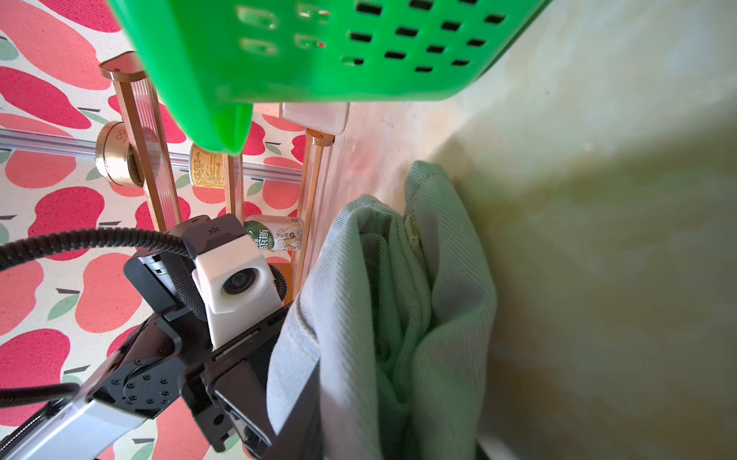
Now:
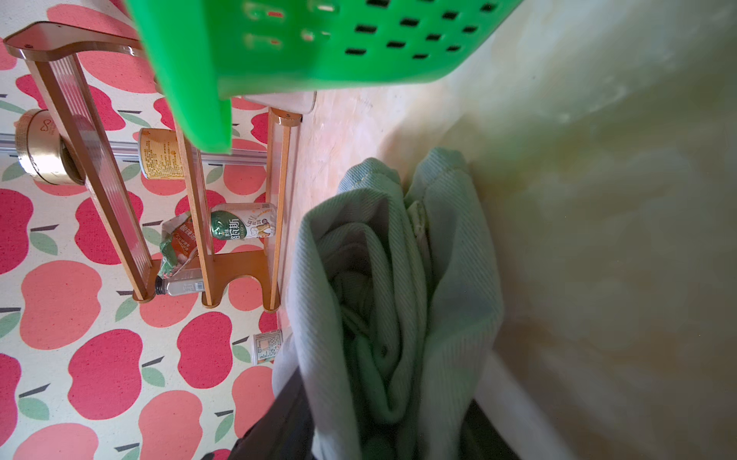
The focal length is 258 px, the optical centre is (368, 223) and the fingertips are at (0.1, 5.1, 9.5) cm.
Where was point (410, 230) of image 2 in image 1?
[406, 241]
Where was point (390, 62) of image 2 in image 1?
[391, 74]
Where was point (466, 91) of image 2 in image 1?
[479, 109]
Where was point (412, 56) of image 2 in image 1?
[415, 69]
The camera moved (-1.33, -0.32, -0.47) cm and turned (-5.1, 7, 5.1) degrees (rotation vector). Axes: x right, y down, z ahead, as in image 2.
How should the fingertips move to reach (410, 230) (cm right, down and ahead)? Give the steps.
Same point in image 1: (406, 241)
Lens distortion: small
With the camera's turn undone = (406, 241) rotated by (5.1, -7, -5.1) degrees = (375, 216)
Disparity in x = 375 - 410 = -35 px
Pixels from centre = 375 - 368 = 7 px
Depth = (focal length * move right - pixels from centre * move ahead) / disparity = (258 * (-1.33) - 7 * (-0.47)) / (-35) = (-343.14 - (-3.29)) / (-35) = -339.85 / (-35) = 9.7 cm
Right of the camera = (x - centre x) * depth / focal length = (410 - 368) * 9.7 / 258 = 1.6 cm
Down from the camera = (y - centre y) * depth / focal length = (230 - 223) * 9.7 / 258 = 0.3 cm
Offset = (right, down, depth) - fingertips = (1.6, 0.3, 9.7) - (0.1, 5.1, 9.5) = (1.5, -4.8, 0.2) cm
Between the fingers? no
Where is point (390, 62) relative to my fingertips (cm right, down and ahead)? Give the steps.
Same point in image 1: (391, 74)
Lens distortion: small
With the camera's turn undone = (391, 74) rotated by (5.1, -7, -5.1) degrees = (345, 42)
Disparity in x = 345 - 390 = -45 px
Pixels from centre = 345 - 368 = -23 px
Depth = (focal length * move right - pixels from centre * move ahead) / disparity = (258 * (-1.33) - (-23) * (-0.47)) / (-45) = (-343.14 - 10.81) / (-45) = -353.95 / (-45) = 7.9 cm
Right of the camera ~ 0.7 cm
Down from the camera ~ -4.6 cm
Offset = (right, down, depth) - fingertips = (0.7, -4.6, 7.9) - (0.1, 5.1, 9.5) = (0.6, -9.7, -1.6) cm
Between the fingers? no
